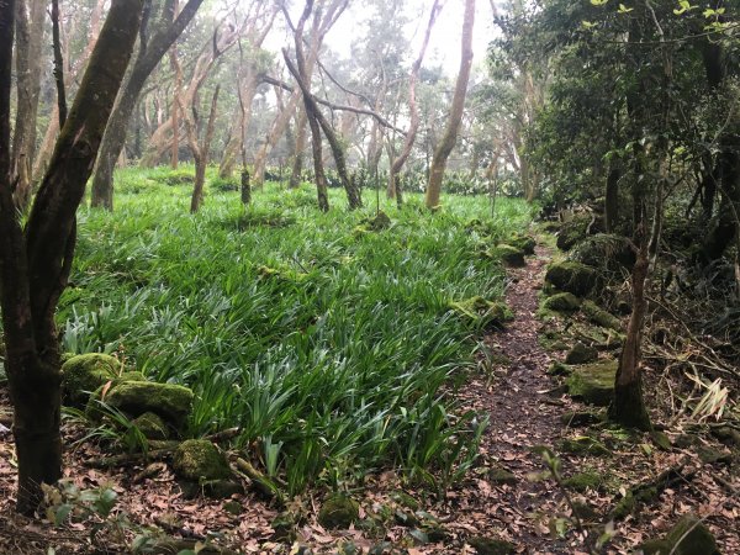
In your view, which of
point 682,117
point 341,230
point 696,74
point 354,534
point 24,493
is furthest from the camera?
point 341,230

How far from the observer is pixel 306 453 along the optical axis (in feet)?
9.49

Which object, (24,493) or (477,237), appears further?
(477,237)

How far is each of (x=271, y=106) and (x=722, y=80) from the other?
142ft

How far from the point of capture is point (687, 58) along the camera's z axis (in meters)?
6.46

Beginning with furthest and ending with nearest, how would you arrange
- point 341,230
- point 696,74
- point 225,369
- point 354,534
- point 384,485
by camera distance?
point 341,230
point 696,74
point 225,369
point 384,485
point 354,534

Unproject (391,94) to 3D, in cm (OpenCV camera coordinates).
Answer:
(125, -1061, 3350)

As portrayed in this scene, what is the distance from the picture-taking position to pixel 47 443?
7.04 feet

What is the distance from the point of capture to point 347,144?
17.1 m

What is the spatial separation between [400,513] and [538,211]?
492 inches

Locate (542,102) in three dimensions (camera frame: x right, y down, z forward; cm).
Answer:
(495, -502, 1664)

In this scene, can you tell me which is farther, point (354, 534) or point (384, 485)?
point (384, 485)

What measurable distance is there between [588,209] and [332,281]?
5689 mm

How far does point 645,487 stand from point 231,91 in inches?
1268

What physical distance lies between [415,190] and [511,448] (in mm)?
18310

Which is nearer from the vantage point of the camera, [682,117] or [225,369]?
[225,369]

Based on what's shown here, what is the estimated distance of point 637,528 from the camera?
2.90 meters

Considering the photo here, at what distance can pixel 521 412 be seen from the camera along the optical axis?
428 cm

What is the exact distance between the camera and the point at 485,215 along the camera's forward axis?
12.0 meters

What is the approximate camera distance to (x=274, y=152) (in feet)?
143

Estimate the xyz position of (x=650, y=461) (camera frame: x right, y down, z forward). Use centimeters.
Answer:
(171, 112, 352)

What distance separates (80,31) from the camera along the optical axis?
2284 centimetres

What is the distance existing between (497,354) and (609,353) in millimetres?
1014
